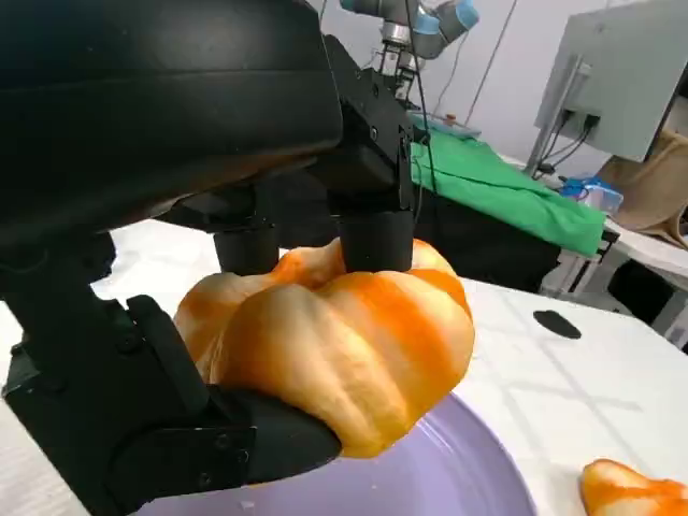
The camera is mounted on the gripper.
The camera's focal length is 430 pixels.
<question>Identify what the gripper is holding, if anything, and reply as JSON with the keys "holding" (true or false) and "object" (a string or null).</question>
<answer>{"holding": true, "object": "bread roll"}</answer>
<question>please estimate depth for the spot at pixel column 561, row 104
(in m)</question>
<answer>around 1.217 m</answer>
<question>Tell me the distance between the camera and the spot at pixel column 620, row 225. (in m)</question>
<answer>around 1.009 m</answer>
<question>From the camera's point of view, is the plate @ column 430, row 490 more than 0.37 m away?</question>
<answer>no</answer>
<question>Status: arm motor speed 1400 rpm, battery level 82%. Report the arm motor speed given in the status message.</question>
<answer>1400 rpm</answer>
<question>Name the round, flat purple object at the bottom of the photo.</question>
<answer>It is a purple plate.</answer>
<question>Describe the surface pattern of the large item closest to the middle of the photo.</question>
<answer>It has rounded, twisted ridges with orange-brown patches over a pale cream colour.</answer>
